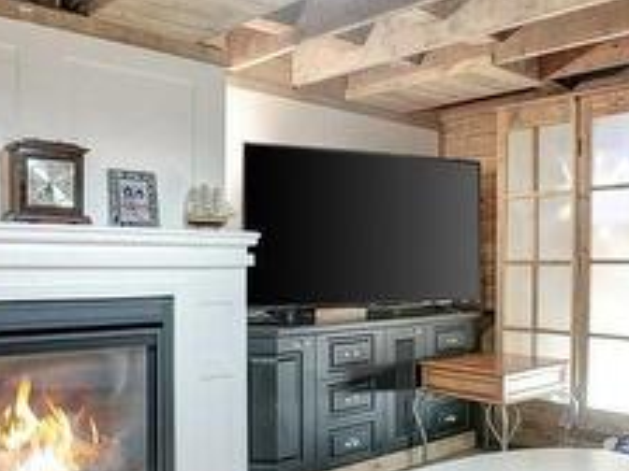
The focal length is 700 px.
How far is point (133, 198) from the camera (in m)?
2.81
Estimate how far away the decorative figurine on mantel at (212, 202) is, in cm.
296.1
